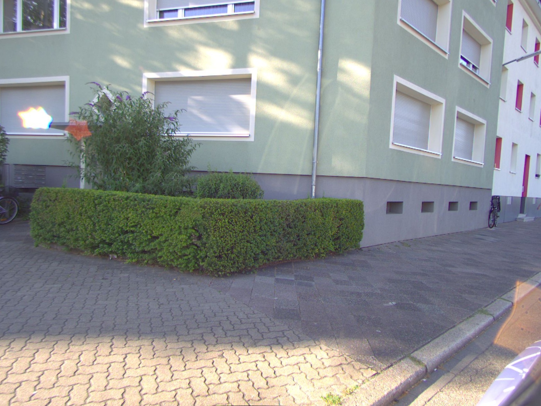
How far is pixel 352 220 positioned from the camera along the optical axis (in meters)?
7.13

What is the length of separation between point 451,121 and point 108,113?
989cm

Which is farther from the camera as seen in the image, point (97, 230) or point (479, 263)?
point (479, 263)

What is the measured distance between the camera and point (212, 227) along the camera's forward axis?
15.6 feet

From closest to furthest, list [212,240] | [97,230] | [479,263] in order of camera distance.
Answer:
[212,240]
[97,230]
[479,263]

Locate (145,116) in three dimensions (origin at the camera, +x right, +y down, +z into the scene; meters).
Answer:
(-2.51, -1.66, 6.56)

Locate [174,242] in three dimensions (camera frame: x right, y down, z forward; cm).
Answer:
(-140, 56, 482)

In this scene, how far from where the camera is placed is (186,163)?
7094mm

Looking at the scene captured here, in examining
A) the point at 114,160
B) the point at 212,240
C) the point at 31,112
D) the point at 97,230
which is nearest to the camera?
the point at 212,240

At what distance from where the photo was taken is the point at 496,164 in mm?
14201

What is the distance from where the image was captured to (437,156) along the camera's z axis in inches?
405

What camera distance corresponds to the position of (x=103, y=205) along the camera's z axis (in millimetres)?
5070

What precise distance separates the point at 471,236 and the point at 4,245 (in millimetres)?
12284

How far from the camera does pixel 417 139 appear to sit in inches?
396

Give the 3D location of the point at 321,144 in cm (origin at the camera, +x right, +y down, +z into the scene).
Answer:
(118, -132, 791)

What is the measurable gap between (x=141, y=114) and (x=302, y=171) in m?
3.78

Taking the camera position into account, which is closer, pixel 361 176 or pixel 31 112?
pixel 361 176

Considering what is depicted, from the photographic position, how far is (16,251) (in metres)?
5.26

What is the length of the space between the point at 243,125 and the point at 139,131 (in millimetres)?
3186

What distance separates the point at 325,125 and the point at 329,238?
255cm

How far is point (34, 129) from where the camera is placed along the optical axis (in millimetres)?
9936

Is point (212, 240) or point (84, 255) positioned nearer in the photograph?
point (212, 240)

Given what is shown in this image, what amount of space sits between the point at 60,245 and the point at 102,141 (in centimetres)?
190
